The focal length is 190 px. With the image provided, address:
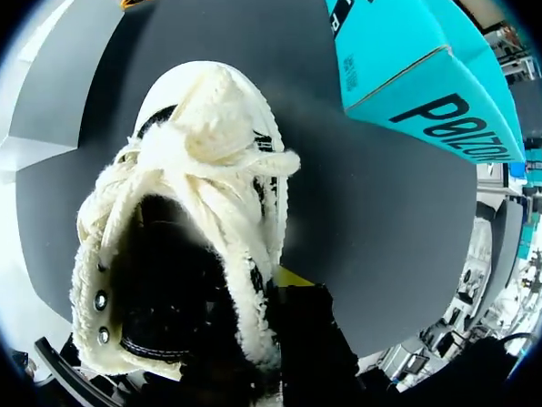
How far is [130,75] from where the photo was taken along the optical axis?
0.164 meters

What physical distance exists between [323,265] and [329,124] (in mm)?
165

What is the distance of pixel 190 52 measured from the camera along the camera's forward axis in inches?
6.74

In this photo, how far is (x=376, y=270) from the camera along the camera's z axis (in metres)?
0.227

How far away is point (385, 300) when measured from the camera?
0.779ft

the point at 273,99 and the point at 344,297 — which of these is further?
the point at 344,297

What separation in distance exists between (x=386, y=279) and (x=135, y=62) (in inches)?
18.90

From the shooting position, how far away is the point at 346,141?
0.666 feet

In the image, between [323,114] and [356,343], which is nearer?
[323,114]

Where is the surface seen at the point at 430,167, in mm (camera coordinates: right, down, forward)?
(253, -56, 222)

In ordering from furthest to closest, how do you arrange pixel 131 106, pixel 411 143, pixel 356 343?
1. pixel 356 343
2. pixel 411 143
3. pixel 131 106

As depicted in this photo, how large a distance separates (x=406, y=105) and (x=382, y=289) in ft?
0.819

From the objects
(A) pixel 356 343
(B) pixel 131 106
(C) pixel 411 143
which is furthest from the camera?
(A) pixel 356 343

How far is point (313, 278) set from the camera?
21.6 cm

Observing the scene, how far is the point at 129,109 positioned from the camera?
17.1 centimetres

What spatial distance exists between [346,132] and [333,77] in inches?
2.92

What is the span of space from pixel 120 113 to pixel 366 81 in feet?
0.945

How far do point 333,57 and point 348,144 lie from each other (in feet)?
0.405

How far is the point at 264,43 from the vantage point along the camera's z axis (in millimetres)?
179

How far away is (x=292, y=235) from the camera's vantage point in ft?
0.681

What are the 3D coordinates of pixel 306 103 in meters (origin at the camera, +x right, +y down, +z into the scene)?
(0.039, -0.113, 0.193)

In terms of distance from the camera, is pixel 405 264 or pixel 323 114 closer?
pixel 323 114

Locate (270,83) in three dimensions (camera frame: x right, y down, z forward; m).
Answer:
(-0.001, -0.135, 0.187)
